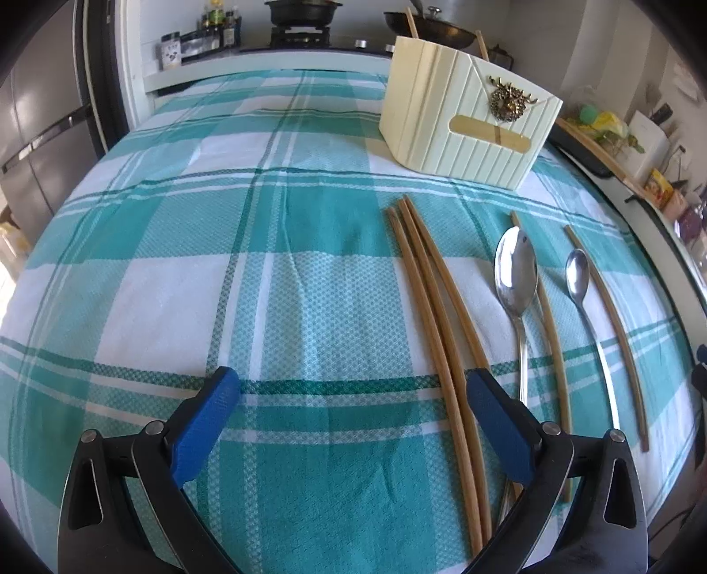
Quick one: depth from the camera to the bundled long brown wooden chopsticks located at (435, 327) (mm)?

136 millimetres

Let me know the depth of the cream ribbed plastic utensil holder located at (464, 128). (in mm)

192 millimetres

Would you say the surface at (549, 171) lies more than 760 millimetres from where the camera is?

no

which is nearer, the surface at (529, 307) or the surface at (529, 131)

the surface at (529, 307)

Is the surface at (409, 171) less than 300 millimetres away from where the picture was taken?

yes

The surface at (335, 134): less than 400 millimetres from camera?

yes

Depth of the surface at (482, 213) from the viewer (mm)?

208 millimetres

